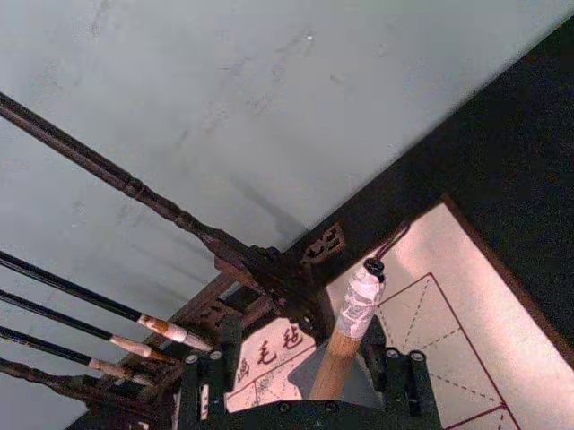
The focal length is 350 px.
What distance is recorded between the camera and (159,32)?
28.8 centimetres

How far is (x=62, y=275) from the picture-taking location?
44.4 centimetres

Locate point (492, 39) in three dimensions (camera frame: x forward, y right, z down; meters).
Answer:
(0.320, 0.190, -0.161)

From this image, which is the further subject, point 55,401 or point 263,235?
point 55,401

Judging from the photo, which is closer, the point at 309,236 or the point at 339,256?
the point at 339,256

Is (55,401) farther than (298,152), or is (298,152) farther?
(55,401)

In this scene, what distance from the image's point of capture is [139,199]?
238 millimetres

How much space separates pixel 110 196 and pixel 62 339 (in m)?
0.286

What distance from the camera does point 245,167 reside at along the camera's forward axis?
37.4 cm

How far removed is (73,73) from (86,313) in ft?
1.090

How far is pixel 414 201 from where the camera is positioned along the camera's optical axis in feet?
1.079

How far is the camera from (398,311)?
27.6cm

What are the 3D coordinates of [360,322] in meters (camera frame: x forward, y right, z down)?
(0.157, 0.033, 0.048)

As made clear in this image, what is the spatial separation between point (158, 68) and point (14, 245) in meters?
0.280

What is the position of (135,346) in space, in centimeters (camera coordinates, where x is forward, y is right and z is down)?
(31.9, -13.5, 11.9)

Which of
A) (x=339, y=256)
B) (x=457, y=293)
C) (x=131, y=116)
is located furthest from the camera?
(x=339, y=256)

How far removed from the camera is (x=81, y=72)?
0.983 feet

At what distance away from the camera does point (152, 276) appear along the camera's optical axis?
0.459 m

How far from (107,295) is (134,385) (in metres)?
0.135

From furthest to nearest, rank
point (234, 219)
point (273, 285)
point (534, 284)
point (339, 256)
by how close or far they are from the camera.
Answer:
point (234, 219) > point (339, 256) > point (273, 285) > point (534, 284)

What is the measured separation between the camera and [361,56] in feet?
1.041

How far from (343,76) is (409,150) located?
112 mm

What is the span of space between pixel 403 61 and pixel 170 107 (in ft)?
0.717
